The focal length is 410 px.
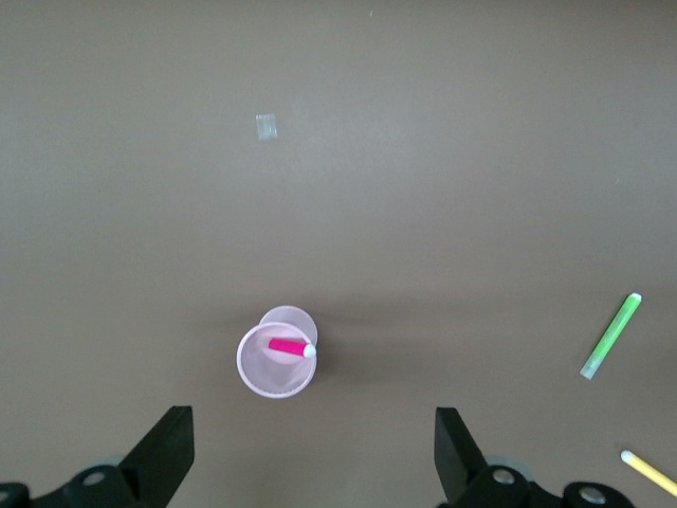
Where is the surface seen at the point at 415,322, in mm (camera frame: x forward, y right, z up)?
(553, 99, -86)

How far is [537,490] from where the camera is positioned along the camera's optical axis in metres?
0.105

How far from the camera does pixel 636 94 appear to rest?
515 millimetres

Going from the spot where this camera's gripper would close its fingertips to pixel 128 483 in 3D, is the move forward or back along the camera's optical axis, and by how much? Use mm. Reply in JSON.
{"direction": "back", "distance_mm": 58}

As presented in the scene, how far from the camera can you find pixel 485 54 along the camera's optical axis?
0.512 m

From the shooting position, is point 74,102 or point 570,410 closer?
point 74,102

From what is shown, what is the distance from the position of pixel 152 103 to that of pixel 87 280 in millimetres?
253

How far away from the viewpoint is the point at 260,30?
512 mm

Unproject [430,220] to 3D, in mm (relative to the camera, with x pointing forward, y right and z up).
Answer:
(538, 116, 50)

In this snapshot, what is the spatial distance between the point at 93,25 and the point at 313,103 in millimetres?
293

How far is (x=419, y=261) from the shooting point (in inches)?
21.41

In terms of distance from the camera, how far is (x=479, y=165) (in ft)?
1.735

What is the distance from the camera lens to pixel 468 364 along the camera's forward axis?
55.9 cm

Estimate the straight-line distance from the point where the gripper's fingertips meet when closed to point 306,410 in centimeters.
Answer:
43.3

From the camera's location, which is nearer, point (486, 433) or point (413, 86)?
point (413, 86)

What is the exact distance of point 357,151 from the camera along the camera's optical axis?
528mm

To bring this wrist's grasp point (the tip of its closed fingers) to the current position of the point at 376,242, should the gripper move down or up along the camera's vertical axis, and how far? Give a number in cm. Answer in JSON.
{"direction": "up", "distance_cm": 8.3}

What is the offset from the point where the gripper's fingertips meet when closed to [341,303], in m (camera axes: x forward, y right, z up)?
(0.387, 0.010, 0.003)

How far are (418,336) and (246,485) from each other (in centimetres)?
32.7

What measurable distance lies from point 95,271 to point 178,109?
24.3cm

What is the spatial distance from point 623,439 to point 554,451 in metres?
0.096

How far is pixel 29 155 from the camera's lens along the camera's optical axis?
0.532 metres

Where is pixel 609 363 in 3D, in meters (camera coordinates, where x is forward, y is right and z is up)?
(0.557, 0.367, -0.144)

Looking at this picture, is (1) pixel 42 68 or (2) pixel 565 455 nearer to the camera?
(1) pixel 42 68

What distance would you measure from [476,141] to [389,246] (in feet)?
0.572
